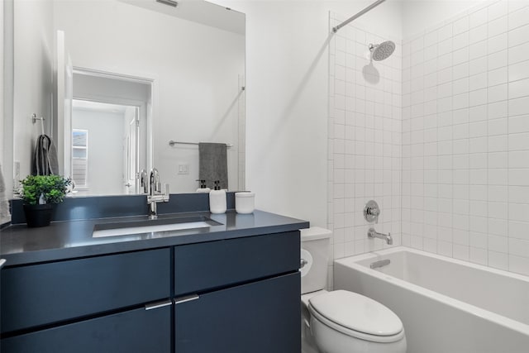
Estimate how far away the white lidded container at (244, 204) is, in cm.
151.0
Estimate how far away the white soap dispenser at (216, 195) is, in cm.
151.7
